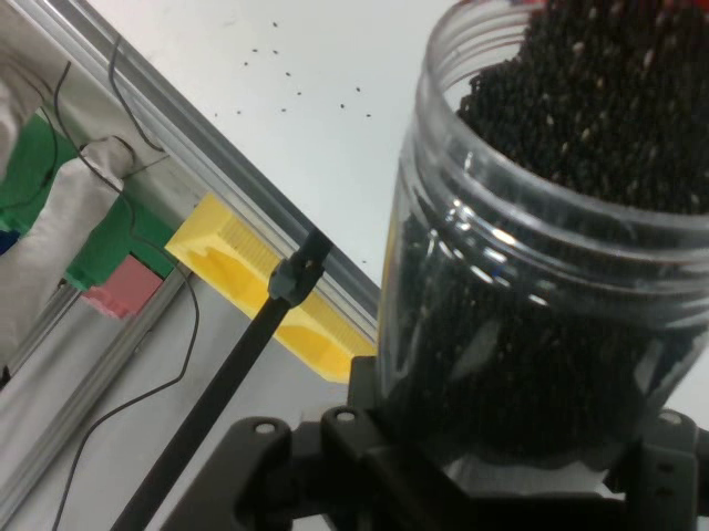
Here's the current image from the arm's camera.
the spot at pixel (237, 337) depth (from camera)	184.1 centimeters
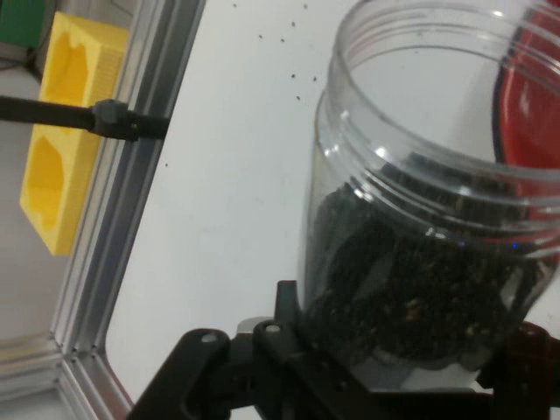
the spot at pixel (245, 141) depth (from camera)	42.2 centimeters
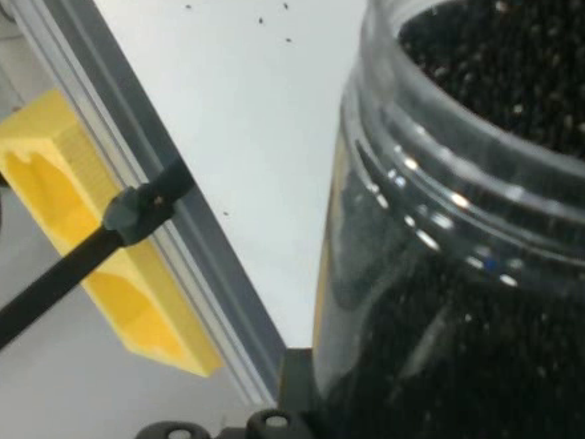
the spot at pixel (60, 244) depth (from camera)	81.9 centimeters
